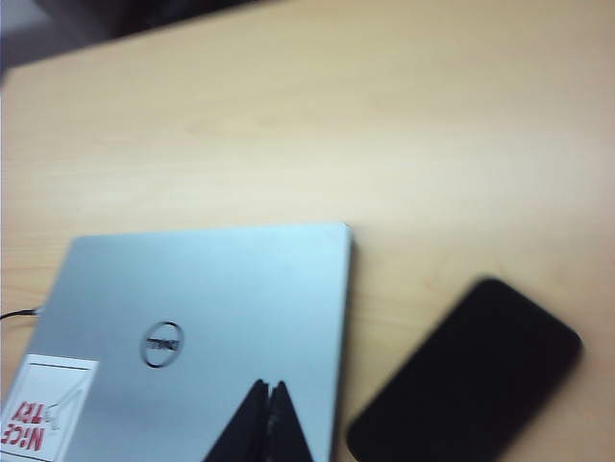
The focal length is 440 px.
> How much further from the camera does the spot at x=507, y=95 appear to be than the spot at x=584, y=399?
Around 12.9 cm deeper.
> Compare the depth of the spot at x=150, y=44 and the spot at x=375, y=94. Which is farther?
The spot at x=150, y=44, it's more distant.
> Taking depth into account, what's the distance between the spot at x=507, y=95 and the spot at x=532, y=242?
Around 15.2 cm, point to point.
